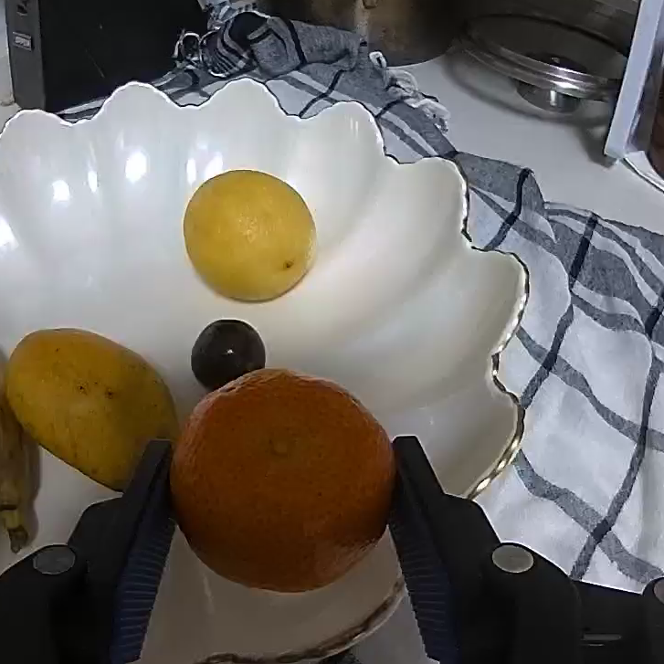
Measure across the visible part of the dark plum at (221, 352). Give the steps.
Physical span ≈ 2.9 cm
Edges: (191, 367), (259, 335)
Span in the image = √((259 - 191)² + (367 - 335)²) = 75 px
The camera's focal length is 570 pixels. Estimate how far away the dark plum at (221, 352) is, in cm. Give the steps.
Distance from the camera = focal length × physical span / span in the image = 570 × 2.9 / 75 = 22.0 cm
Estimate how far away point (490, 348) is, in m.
0.170
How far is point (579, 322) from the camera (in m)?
0.245
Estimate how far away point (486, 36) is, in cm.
39.4
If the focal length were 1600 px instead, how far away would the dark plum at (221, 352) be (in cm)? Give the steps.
Distance from the camera = focal length × physical span / span in the image = 1600 × 2.9 / 75 = 61.9 cm
